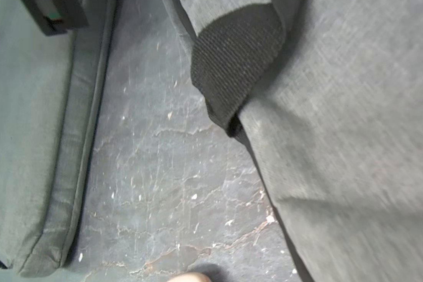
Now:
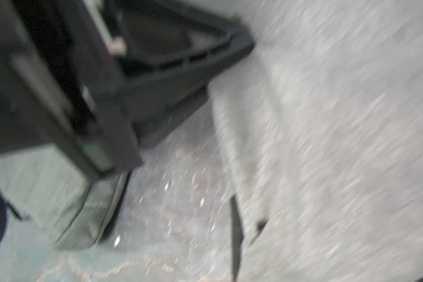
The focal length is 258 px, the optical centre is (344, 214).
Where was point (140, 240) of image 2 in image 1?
[98, 248]
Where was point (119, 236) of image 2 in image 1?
[81, 252]
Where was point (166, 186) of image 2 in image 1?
[112, 195]
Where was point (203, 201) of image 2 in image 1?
[140, 196]
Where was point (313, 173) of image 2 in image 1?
moved
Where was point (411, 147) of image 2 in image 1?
moved
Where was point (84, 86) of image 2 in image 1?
moved
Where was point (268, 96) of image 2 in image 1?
moved
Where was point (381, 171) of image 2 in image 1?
moved
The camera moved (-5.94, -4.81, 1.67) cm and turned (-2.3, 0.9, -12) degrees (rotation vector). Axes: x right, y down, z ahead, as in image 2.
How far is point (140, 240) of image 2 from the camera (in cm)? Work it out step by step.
Match in image 1: (98, 248)
Lens distortion: small
With the camera's turn undone = (98, 248) rotated by (2.3, -0.9, 12) degrees = (90, 185)
Disparity in y = 185 - 240 = -55 px
Pixels from centre = 185 - 214 = -29 px
Depth = (focal length * move down - pixels from centre * move ahead) / disparity = (258 * (-4.81) - (-29) * 1.67) / (-55) = (-1240.98 - (-48.43)) / (-55) = -1192.55 / (-55) = 21.7 cm
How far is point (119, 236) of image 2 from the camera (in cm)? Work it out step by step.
Match in image 1: (81, 252)
Lens distortion: small
With the camera's turn undone = (81, 252) rotated by (2.3, -0.9, 12) degrees = (72, 185)
Disparity in y = 185 - 236 = -51 px
Pixels from centre = 185 - 214 = -29 px
Depth = (focal length * move down - pixels from centre * move ahead) / disparity = (258 * (-4.81) - (-29) * 1.67) / (-51) = (-1240.98 - (-48.43)) / (-51) = -1192.55 / (-51) = 23.4 cm
